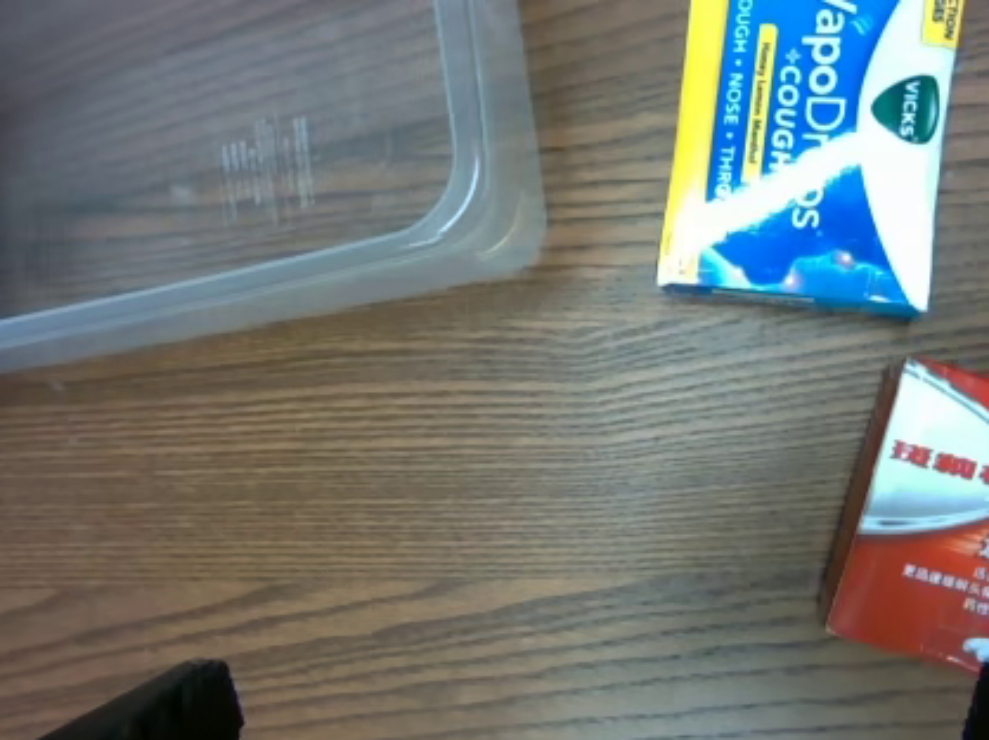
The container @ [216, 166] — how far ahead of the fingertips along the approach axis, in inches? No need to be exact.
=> About 10 in
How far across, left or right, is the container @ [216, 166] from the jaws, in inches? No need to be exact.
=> 6 in to the left
